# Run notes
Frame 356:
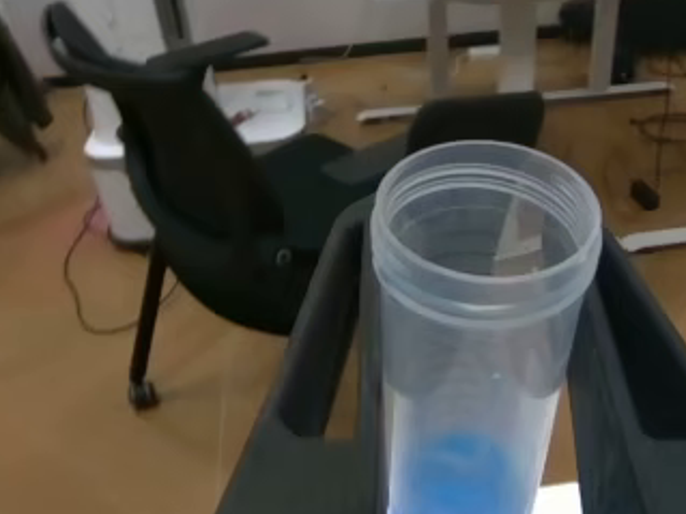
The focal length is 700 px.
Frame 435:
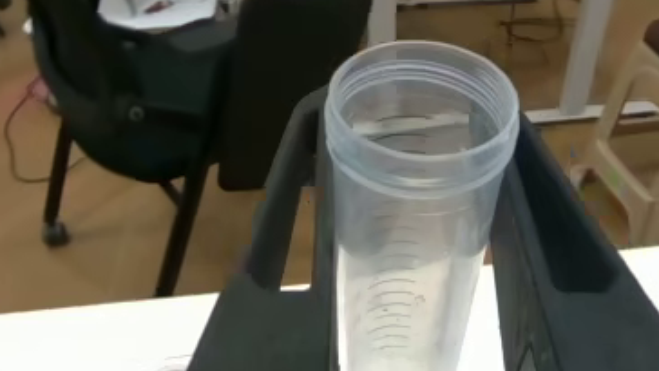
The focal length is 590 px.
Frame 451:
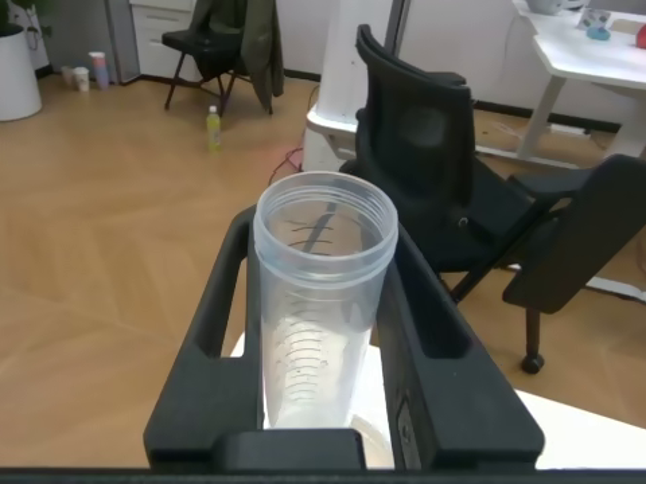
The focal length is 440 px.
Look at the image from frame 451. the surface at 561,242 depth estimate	0.80 m
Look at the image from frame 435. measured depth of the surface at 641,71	1.23 m
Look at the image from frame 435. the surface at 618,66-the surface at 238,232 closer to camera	the surface at 238,232
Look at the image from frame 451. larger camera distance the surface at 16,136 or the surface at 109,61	the surface at 109,61
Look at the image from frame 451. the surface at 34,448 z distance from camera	0.91 m
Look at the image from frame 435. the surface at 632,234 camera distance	1.30 m
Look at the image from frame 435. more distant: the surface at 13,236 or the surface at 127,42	the surface at 13,236
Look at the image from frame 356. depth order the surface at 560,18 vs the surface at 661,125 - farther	the surface at 560,18
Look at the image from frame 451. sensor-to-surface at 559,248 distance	0.81 m
